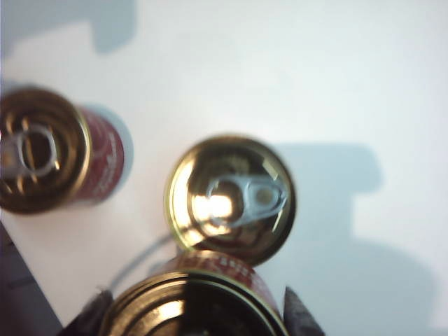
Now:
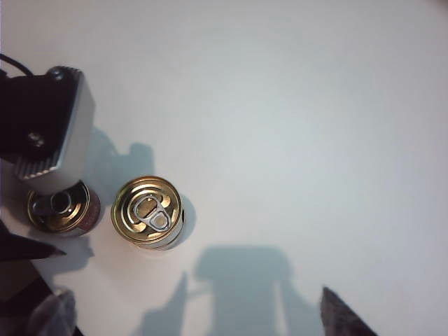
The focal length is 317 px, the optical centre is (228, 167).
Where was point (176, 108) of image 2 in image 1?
out of view
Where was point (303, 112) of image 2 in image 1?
out of view
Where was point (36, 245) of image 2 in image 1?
moved
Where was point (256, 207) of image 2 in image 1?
[436, 198]
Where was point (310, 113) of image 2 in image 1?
out of view
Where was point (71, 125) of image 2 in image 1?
moved
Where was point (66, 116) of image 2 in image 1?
moved
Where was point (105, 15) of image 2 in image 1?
out of view
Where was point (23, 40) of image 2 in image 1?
out of view
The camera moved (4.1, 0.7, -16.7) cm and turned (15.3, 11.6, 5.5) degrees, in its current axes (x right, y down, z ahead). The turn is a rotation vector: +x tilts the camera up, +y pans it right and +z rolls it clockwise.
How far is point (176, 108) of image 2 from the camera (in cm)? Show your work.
Same point in image 1: out of view, so can't triangulate
Estimated depth ≈ 35.7 cm
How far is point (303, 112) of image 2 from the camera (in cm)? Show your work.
Same point in image 1: out of view, so can't triangulate
Estimated depth ≈ 36.9 cm
